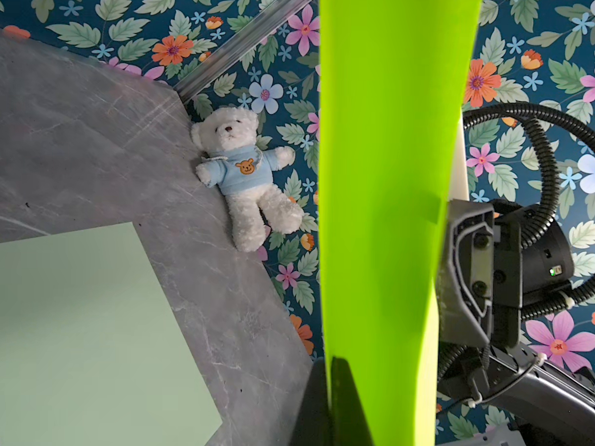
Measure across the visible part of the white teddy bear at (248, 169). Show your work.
Real size ≈ 30.0 cm
Edges: (216, 110), (284, 233)
Apparent size = √((284 - 216)² + (233 - 110)²) = 141 px
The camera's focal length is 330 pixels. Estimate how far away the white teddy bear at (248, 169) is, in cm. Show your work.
Distance = focal length · real size / apparent size = 330 · 30.0 / 141 = 70.2 cm
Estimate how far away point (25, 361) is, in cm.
31.6
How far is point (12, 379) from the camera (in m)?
0.30
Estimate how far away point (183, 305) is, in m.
0.51
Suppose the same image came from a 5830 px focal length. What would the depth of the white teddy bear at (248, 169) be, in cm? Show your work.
Distance = focal length · real size / apparent size = 5830 · 30.0 / 141 = 1240.4 cm
